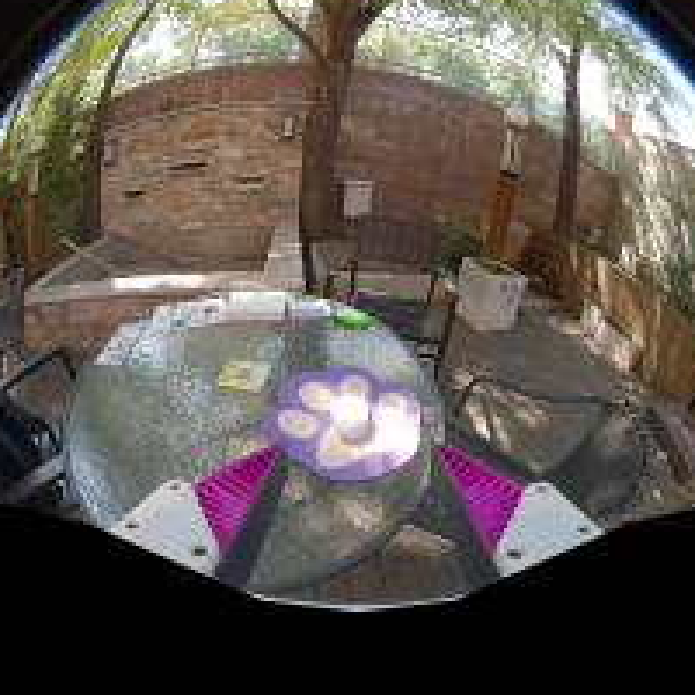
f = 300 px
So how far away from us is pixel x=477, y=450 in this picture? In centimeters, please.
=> Approximately 86.4 centimeters.
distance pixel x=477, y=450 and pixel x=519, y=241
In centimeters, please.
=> Approximately 399.9 centimeters.
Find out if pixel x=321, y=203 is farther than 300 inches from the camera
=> No.
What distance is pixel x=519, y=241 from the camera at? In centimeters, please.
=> Approximately 372.3 centimeters.
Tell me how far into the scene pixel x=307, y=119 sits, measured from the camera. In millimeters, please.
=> Approximately 2517 millimeters.
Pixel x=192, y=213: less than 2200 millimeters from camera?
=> No.
